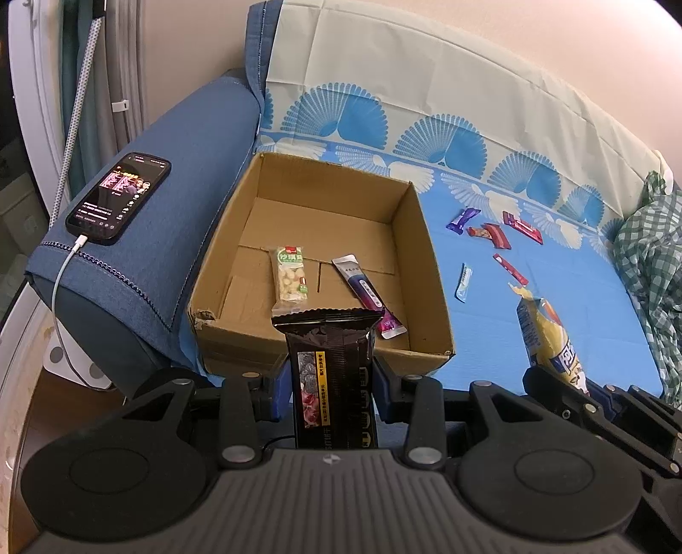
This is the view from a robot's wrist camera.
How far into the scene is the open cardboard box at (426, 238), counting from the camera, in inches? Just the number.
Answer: 17.8
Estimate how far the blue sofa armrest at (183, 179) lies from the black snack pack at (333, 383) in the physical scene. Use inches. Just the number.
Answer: 15.2
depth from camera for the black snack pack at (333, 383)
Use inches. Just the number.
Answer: 5.4
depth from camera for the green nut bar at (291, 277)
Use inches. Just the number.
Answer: 17.2
